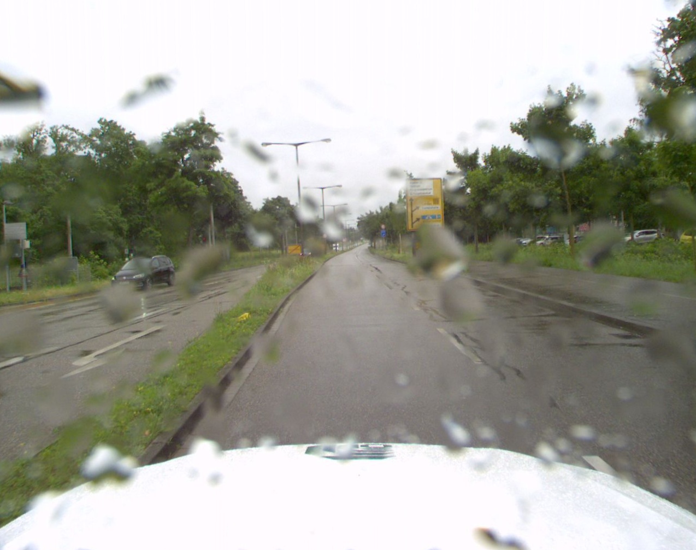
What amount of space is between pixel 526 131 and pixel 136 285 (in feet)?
65.1

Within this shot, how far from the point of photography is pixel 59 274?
102 feet

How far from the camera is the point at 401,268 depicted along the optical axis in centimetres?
3892

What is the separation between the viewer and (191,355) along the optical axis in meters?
6.72

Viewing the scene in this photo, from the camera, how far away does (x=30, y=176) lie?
190 feet

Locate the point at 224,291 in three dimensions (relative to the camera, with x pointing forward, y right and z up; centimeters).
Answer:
(1950, -459, -57)

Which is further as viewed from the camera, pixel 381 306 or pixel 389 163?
pixel 389 163

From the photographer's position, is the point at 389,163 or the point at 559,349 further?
the point at 389,163

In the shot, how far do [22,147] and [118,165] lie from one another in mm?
10873

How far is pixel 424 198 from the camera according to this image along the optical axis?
43.5 m

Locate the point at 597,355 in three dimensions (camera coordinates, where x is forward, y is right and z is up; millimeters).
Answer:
(7021, 3239, -1016)

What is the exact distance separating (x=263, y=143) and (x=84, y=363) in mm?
37033

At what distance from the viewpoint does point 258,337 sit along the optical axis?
839 cm

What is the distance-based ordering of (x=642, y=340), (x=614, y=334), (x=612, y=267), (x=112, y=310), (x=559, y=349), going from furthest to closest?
(x=612, y=267)
(x=112, y=310)
(x=614, y=334)
(x=642, y=340)
(x=559, y=349)

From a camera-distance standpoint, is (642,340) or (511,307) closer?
(642,340)

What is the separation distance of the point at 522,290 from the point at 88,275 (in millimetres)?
25362

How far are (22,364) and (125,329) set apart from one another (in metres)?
3.14

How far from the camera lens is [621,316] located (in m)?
9.58

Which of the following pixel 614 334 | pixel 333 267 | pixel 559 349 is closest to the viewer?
pixel 559 349

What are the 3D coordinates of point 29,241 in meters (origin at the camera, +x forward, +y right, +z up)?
(27.14, -16.55, 1.75)

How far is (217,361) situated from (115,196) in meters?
69.5

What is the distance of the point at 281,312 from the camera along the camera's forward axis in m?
12.2

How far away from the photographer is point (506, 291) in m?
15.5
